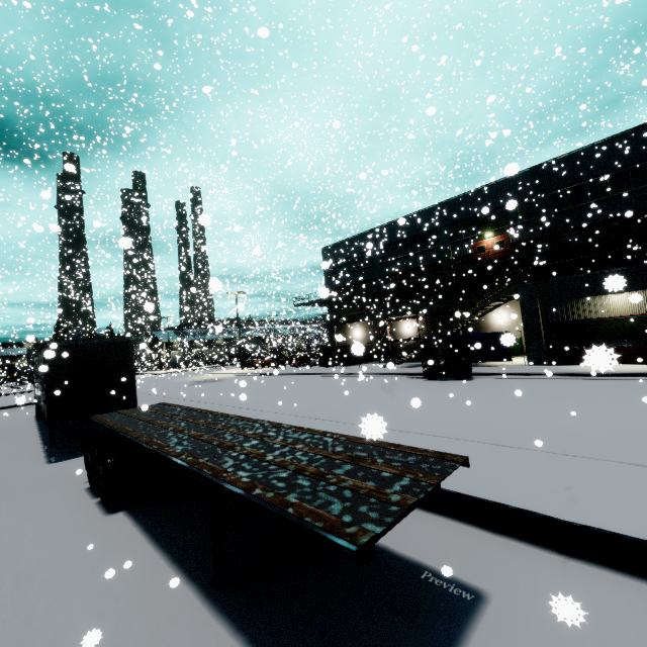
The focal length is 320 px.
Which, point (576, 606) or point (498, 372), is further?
point (498, 372)

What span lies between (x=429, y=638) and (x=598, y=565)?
248cm

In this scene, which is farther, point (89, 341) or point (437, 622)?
point (89, 341)

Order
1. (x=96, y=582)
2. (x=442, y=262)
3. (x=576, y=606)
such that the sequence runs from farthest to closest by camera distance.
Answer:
(x=442, y=262) → (x=96, y=582) → (x=576, y=606)

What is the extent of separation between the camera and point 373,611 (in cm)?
370

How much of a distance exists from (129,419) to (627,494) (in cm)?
1021

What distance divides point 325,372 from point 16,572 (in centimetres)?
2297

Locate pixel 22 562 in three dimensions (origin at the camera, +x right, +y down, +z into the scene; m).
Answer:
(-4.79, 3.81, 5.15)

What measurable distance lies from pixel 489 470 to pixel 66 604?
6.73 meters

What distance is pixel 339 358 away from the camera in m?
30.0

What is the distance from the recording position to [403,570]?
4.28 metres

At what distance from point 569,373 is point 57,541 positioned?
19371mm

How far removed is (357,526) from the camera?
8.62 ft

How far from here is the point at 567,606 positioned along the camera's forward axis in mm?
1760

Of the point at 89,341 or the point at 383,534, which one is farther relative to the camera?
the point at 89,341

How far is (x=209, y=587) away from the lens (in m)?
4.33

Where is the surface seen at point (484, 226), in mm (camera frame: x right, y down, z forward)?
(14408, -8627, 28906)

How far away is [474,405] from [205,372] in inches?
1689

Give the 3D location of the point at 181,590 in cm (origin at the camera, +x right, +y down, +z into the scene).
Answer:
(-189, 356, 431)

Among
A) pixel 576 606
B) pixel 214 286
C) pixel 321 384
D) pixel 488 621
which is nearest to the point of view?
pixel 576 606

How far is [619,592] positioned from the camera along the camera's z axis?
363 cm

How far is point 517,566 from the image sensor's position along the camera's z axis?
4160 millimetres

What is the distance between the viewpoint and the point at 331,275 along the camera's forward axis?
42250 mm
